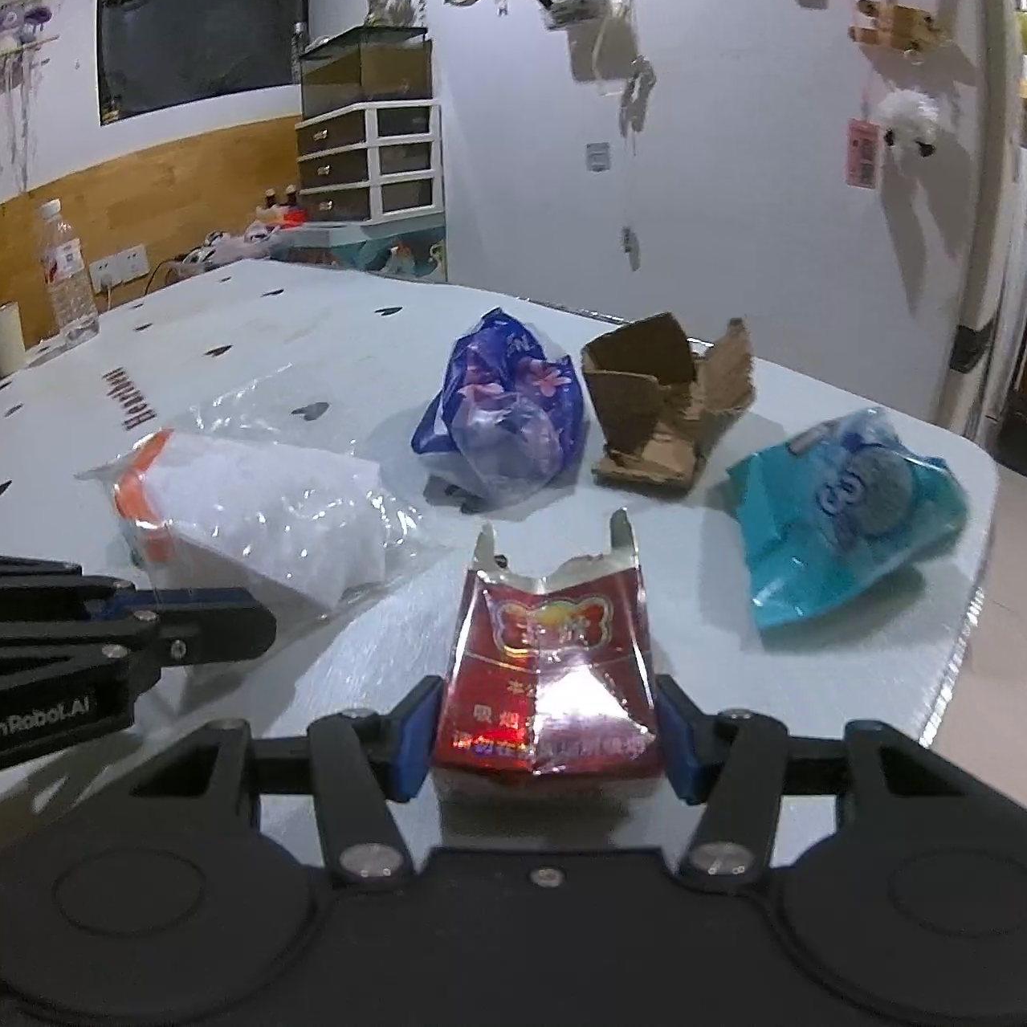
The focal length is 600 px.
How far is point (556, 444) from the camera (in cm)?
26.6
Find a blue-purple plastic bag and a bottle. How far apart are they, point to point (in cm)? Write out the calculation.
Blue-purple plastic bag: at (500, 426), depth ≈ 25.1 cm
Bottle: at (77, 311), depth ≈ 60.0 cm
Gap in the image plane ≈ 71.0 cm
Depth gap = 60.0 − 25.1 = 34.9 cm
Straight-line distance = √(gap in the image plane² + depth gap²) = √(71.0² + 34.9²) = 79.1 cm
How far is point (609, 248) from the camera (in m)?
1.023
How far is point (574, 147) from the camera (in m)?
0.949
